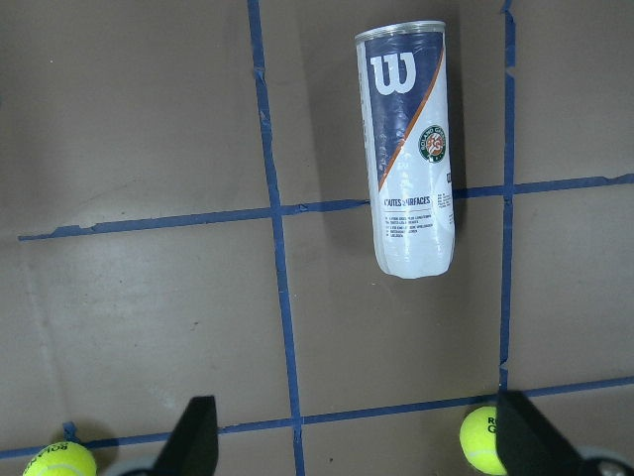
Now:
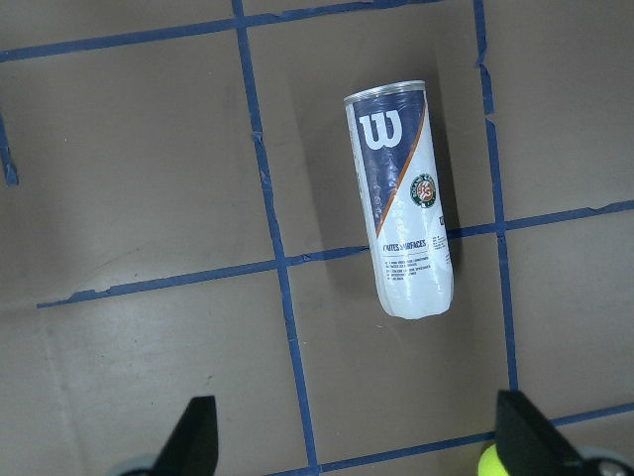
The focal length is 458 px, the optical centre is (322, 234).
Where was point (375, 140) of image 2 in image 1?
[386, 84]
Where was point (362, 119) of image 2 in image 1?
[373, 60]
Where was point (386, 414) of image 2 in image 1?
[373, 371]
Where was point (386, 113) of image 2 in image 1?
[400, 55]
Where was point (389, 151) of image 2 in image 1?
[400, 97]
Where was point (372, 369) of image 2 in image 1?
[363, 326]
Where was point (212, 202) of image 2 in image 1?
[206, 141]
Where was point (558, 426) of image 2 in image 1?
[544, 396]
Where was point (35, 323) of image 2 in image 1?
[16, 256]
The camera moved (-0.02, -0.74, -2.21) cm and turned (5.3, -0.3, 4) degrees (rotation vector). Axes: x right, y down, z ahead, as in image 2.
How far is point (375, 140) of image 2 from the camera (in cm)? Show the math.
Match in image 1: (386, 84)
Lens distortion: small
With the camera's turn undone = (386, 84) rotated by (-5.3, 0.3, -4) degrees = (378, 126)
Parallax in y = 126 - 140 = -14 px
Pixels from centre = 126 - 234 = -108 px
Depth = (focal length × move down - pixels from centre × move ahead) / parallax = (458 × (-0.74) - (-108) × (-2.21)) / (-14) = (-338.92 - 238.68) / (-14) = -577.6 / (-14) = 41.3 cm
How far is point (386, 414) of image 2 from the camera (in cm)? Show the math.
Match in image 1: (373, 371)
Lens distortion: small
With the camera's turn undone = (373, 371) rotated by (-5.3, 0.3, -4) degrees = (388, 415)
Parallax in x = 388 - 386 = 2 px, too small to triangulate
Depth by eye ≈ 51.2 cm
